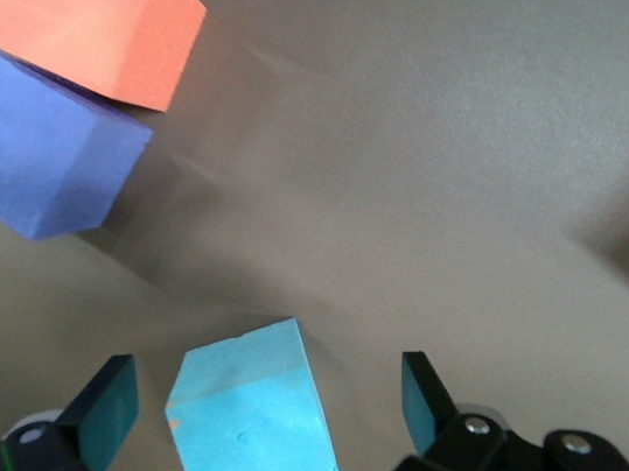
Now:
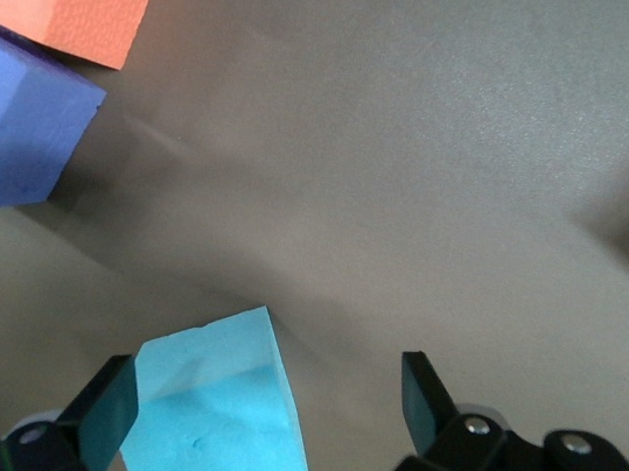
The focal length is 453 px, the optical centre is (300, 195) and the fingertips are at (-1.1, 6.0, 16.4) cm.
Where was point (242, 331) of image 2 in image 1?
[274, 340]
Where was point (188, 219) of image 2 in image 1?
[225, 241]
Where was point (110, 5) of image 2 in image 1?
[160, 60]
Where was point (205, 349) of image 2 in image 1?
[243, 356]
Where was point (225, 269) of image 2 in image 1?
[259, 285]
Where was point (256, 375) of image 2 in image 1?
[288, 380]
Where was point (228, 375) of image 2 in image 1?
[263, 379]
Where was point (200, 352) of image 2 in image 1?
[238, 359]
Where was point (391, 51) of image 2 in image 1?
[402, 91]
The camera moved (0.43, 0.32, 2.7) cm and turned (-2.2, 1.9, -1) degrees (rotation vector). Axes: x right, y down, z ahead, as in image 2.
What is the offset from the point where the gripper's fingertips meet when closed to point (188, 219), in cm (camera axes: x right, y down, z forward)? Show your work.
Same point in image 1: (225, 241)
Lens distortion: small
Without the rotation = (225, 241) rotated by (2.2, -1.9, 1) degrees = (209, 222)
Shift in x = 209 - 188 = 21 px
Pixels from centre = 209 - 300 = -91 px
Depth = (focal length * move right - pixels from centre * move ahead) / shift = (453 * 0.43 - (-91) * 2.7) / 21 = (194.79 - (-245.7)) / 21 = 440.49 / 21 = 21.0 cm
Right of the camera = (x - centre x) * depth / focal length = (188 - 300) * 21.0 / 453 = -5.2 cm
Down from the camera = (y - centre y) * depth / focal length = (219 - 195) * 21.0 / 453 = 1.1 cm
From the fingertips = (right, down, depth) - fingertips = (-5.2, 1.1, 21.0) - (-1.1, 6.0, 16.4) = (-4.1, -4.9, 4.6) cm
Between the fingers? no
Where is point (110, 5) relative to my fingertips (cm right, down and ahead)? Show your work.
Same point in image 1: (160, 60)
Lens distortion: small
Without the rotation = (160, 60) rotated by (2.2, -1.9, 1) degrees = (144, 37)
Shift in x = 144 - 110 = 34 px
Pixels from centre = 144 - 300 = -156 px
Depth = (focal length * move right - pixels from centre * move ahead) / shift = (453 * 0.43 - (-156) * 2.7) / 34 = (194.79 - (-421.2)) / 34 = 615.99 / 34 = 18.1 cm
Right of the camera: about -7.7 cm
Down from the camera: about -7.7 cm
From the fingertips = (right, down, depth) - fingertips = (-7.7, -7.7, 18.1) - (-1.1, 6.0, 16.4) = (-6.6, -13.7, 1.7) cm
Between the fingers? no
